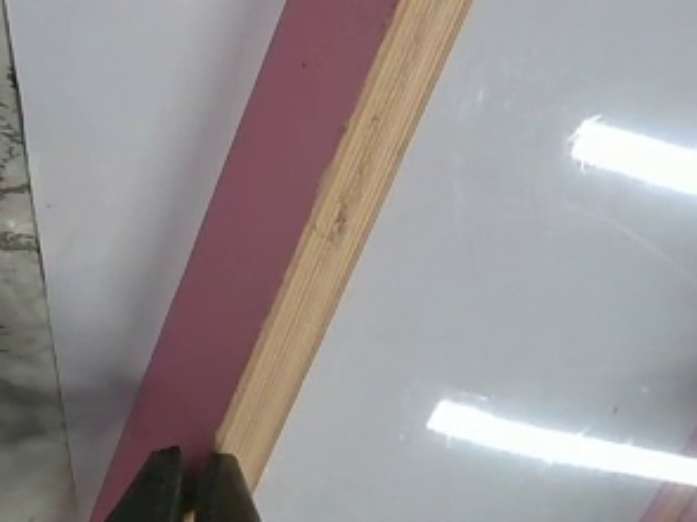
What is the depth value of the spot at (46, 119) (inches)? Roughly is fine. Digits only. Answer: 5
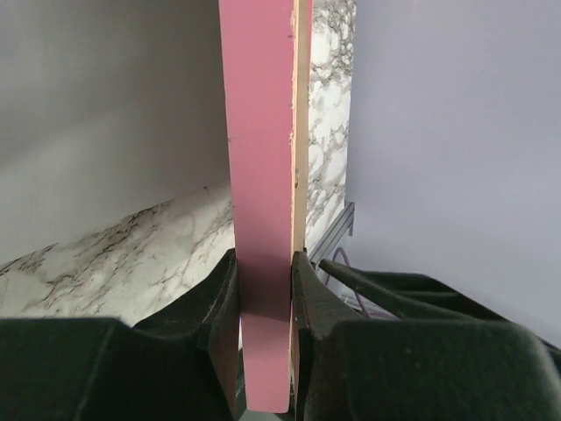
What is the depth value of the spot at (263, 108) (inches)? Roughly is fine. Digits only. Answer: 4
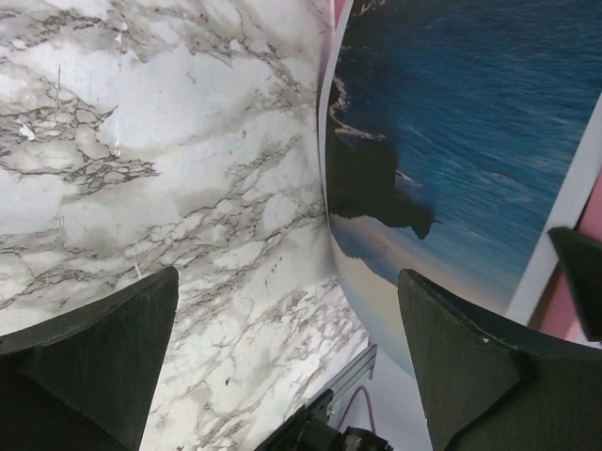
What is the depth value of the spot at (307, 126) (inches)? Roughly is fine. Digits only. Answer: 18
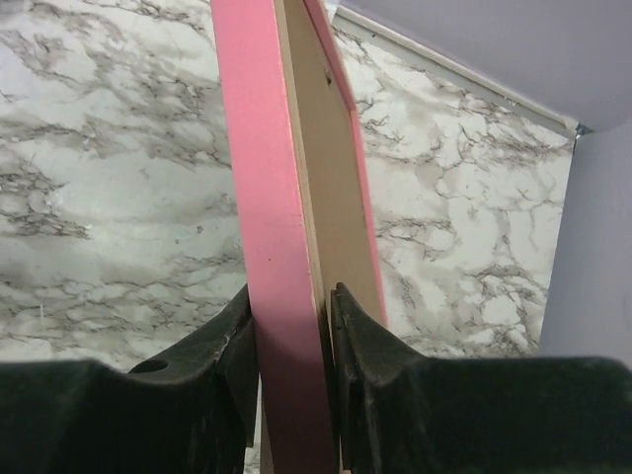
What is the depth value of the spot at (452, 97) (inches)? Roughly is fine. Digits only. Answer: 20
